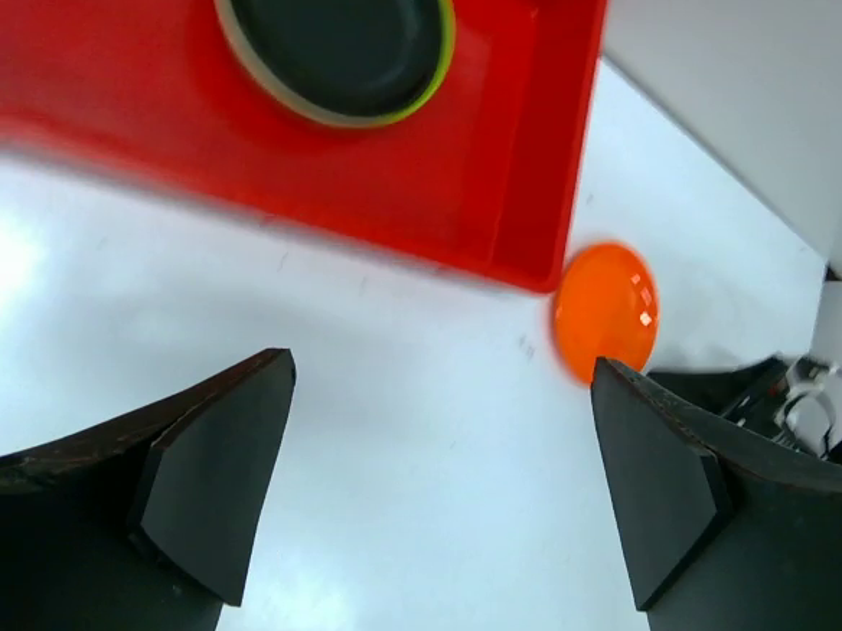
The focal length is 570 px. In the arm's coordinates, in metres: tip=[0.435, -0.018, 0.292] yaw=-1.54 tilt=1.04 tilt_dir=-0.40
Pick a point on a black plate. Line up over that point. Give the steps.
Black plate: at (343, 26)
Spot straight below the gripper: (212, 331)
Gap right in the picture ≈ 0.064 m
Gap up in the picture ≈ 0.198 m
Picture right, in the arm's axes = (cos(yaw), sin(yaw)) = (cos(-1.54), sin(-1.54)) = (0.031, -1.000)
Picture up, in the arm's axes = (-sin(yaw), cos(yaw)) = (1.000, 0.031)
Move = gap right · picture right + gap up · picture up = 0.064 · (0.031, -1.000) + 0.198 · (1.000, 0.031) = (0.200, -0.058) m
Goal = tip + move = (0.435, -0.018) + (0.200, -0.058) = (0.635, -0.076) m
Distance to move = √(0.200² + (-0.058)²) = 0.208 m
Lined up to begin with (within 0.02 m)? 0.208 ≥ 0.02, so no
